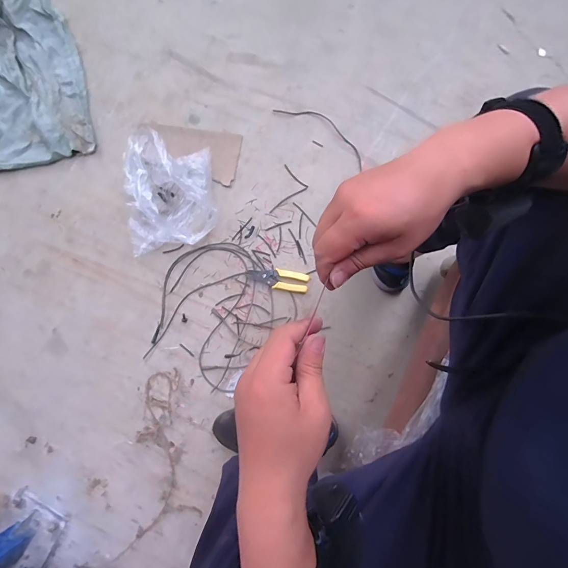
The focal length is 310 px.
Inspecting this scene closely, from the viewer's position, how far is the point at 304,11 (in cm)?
100.1

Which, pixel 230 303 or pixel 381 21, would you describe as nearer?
pixel 230 303

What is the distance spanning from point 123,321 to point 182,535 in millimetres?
522

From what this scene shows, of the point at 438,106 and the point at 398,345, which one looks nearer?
the point at 398,345

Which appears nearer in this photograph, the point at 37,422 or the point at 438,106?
the point at 37,422

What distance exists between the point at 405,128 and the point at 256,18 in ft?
1.956

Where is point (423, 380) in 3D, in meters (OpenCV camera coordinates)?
(0.268, 0.185, 0.602)

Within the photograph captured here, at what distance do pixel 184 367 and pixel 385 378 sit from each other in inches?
19.70

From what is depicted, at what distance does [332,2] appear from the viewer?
0.993 meters

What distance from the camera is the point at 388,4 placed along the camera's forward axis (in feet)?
3.231

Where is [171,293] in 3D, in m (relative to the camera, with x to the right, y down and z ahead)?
(-0.294, 0.025, 0.816)

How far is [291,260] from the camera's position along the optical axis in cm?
83.0

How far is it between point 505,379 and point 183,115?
97.4 cm

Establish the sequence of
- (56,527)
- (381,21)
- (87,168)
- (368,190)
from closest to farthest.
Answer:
1. (368,190)
2. (56,527)
3. (87,168)
4. (381,21)

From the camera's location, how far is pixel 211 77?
0.933 m

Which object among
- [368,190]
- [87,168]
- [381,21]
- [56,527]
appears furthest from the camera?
[381,21]

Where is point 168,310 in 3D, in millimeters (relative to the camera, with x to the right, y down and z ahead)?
(-297, 68, 805)

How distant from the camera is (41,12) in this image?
37.60 inches

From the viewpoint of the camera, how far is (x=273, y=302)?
0.810m

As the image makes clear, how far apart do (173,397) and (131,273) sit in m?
0.340

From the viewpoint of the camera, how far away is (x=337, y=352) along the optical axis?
2.575 ft

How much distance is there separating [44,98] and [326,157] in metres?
0.833

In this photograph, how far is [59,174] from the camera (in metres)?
0.875
